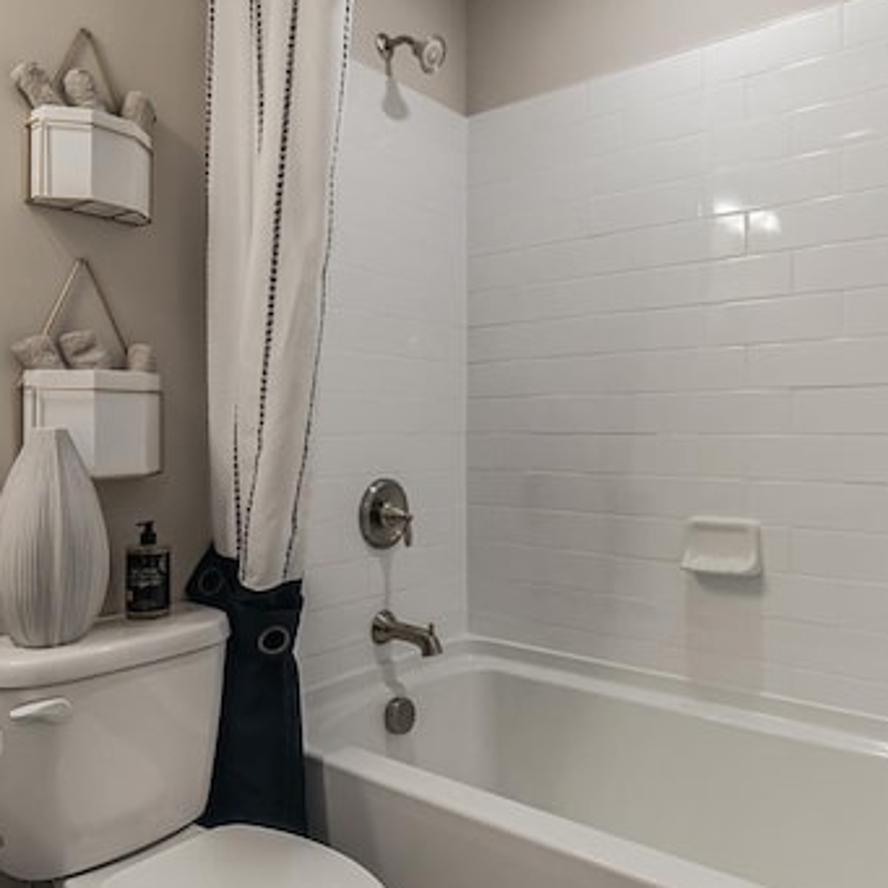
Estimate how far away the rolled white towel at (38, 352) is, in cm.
130.2
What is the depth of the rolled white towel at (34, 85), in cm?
128.9
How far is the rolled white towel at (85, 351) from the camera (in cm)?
134.6
